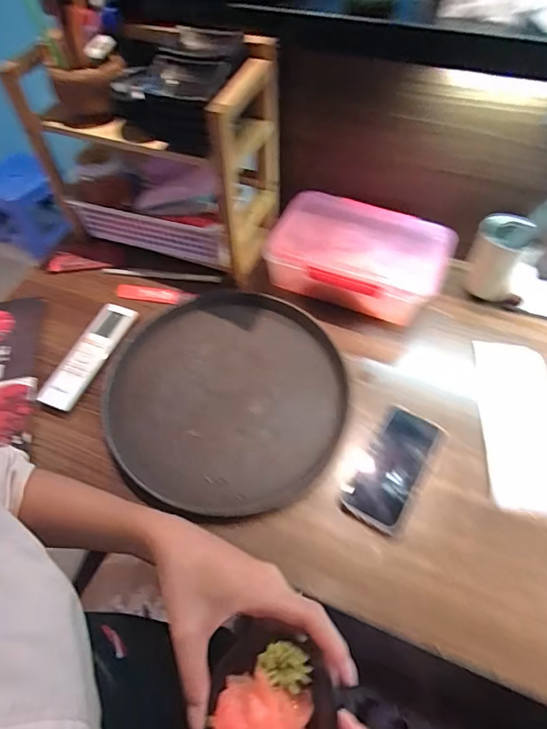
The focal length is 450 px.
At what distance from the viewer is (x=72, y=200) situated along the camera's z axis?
28.62 inches

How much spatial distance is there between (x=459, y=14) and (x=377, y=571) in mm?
663

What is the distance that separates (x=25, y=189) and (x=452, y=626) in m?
1.73

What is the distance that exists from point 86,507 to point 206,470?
226 millimetres

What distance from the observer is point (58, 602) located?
0.887ft

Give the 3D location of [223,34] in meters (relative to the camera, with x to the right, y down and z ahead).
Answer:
(-0.068, -0.446, 0.601)

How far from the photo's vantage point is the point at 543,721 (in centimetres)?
99.7

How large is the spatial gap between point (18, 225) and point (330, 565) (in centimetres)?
167.0

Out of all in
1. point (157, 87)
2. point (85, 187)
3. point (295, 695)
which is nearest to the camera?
point (295, 695)

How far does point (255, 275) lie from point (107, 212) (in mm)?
264

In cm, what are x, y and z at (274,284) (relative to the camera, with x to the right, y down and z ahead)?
(0.1, -13.6, 75.8)

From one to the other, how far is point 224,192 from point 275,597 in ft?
1.82

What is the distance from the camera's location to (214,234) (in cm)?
71.2

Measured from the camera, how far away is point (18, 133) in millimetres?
1398

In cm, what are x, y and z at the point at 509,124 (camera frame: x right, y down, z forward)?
(31.4, -31.9, 60.4)

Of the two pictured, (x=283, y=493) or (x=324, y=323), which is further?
(x=324, y=323)

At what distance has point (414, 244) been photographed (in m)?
0.71

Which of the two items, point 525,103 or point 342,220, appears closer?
point 525,103

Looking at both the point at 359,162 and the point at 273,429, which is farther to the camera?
the point at 359,162

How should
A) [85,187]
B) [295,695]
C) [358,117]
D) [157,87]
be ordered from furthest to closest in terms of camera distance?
[85,187] → [358,117] → [157,87] → [295,695]

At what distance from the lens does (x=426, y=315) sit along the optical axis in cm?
71.9

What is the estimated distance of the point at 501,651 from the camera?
49.0 centimetres

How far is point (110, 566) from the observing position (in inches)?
50.87
